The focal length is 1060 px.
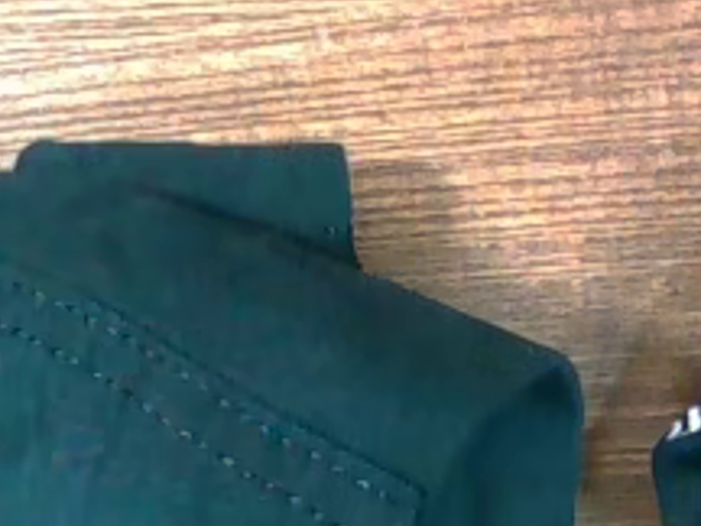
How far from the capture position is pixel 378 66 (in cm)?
19.8

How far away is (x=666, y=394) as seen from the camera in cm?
18.4

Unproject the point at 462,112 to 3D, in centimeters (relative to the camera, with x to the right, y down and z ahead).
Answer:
(2.0, -2.7, 19.6)

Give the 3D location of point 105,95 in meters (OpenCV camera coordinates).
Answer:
(-0.047, -0.032, 0.199)

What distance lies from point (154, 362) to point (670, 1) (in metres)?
0.120

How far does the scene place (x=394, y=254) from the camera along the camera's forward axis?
7.52 inches

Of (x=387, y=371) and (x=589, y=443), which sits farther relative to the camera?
(x=589, y=443)

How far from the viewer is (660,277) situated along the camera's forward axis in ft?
0.618

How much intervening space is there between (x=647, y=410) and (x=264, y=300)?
7.8cm

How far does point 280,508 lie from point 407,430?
0.018 m

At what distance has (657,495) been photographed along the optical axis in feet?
0.541

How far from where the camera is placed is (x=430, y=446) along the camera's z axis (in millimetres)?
126

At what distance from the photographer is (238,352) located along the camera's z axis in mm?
135

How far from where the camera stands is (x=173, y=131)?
0.647 feet

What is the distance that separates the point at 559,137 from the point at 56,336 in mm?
99

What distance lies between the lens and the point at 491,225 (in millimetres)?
191

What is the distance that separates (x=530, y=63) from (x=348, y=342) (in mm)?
84

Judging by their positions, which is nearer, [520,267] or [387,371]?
[387,371]

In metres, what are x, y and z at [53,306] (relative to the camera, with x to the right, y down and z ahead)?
(-0.041, 0.006, 0.143)
